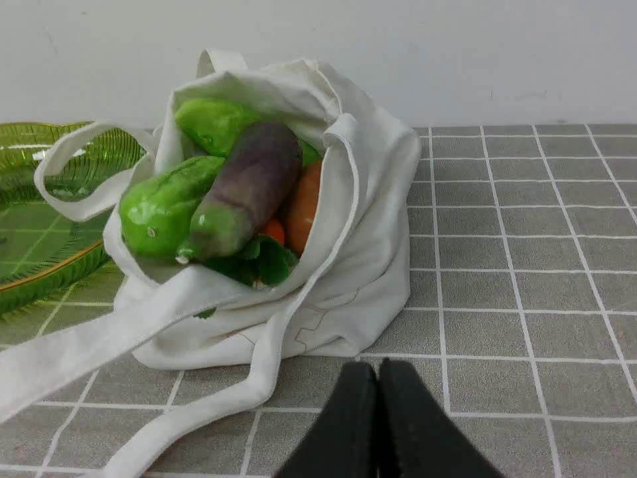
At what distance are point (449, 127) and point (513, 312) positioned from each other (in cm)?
25.7

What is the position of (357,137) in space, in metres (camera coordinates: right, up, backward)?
(0.023, 0.059, -0.351)

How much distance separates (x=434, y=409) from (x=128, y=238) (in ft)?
0.907

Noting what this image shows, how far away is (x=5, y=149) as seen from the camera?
0.527m

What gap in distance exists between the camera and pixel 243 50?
56.1 cm

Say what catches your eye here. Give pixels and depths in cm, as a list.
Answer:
- bag (352,265): 35.8 cm
- eggplant (245,186): 32.9 cm

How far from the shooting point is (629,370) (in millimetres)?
328

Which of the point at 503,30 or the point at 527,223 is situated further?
the point at 503,30

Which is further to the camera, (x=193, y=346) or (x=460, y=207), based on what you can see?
(x=460, y=207)

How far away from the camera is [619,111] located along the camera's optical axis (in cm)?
55.4

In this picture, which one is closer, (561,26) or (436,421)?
(436,421)

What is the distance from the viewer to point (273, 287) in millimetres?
323

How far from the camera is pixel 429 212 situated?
1.520 feet

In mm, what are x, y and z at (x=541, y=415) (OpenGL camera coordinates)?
(118, -93, -311)

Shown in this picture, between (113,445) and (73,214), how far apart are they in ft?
0.549

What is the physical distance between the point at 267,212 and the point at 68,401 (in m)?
0.154

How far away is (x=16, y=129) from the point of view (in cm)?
52.8

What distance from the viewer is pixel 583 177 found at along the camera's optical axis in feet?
1.597
